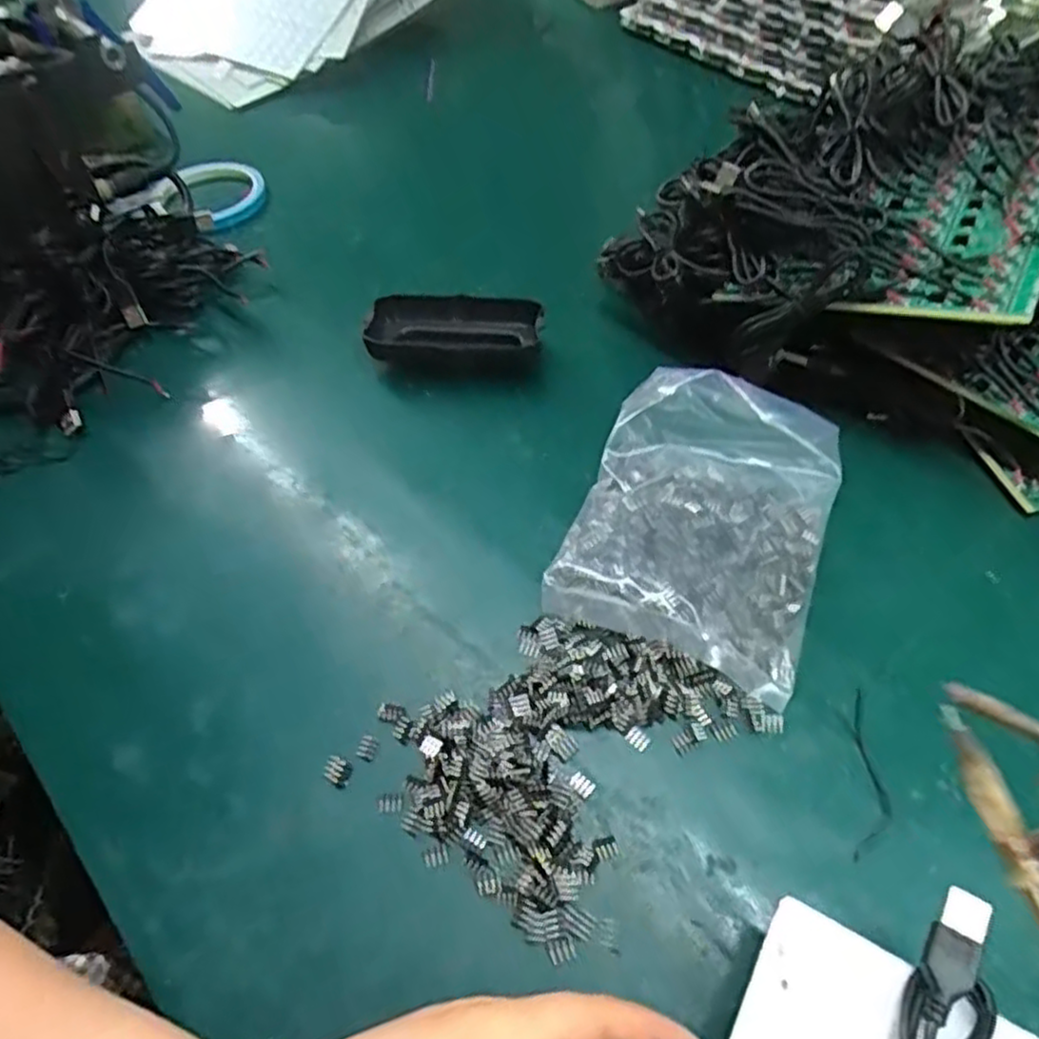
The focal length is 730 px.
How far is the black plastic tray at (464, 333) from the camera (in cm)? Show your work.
Edge pixels: (363, 329), (539, 329)
True size: about 11.6 cm
Size in pixels = 539 - 363 = 176 px
Depth = focal length * true size / size in pixels = 730 * 11.6 / 176 = 48.1 cm
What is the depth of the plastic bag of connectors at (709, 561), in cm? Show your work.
Edge pixels: (770, 391), (663, 642)
True size: about 14.1 cm
Size in pixels = sqrt((770 - 663)^2 + (642 - 391)^2) = 273 px
Depth = focal length * true size / size in pixels = 730 * 14.1 / 273 = 37.7 cm
